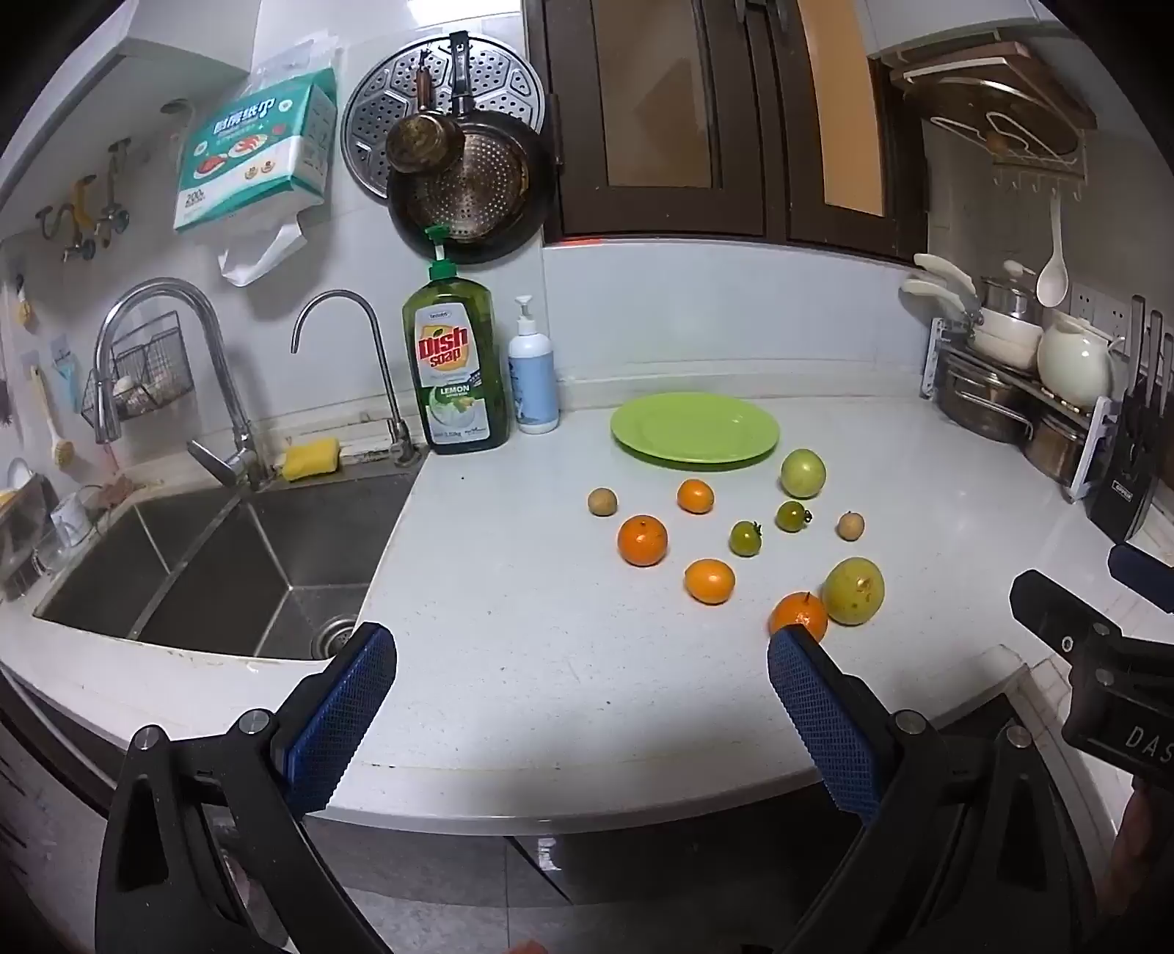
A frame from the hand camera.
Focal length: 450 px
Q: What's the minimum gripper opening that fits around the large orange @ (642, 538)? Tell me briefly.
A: That'd be about 40mm.
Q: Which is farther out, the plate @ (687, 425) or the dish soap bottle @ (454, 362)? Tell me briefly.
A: The plate.
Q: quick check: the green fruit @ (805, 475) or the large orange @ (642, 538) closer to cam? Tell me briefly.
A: I'd say the large orange.
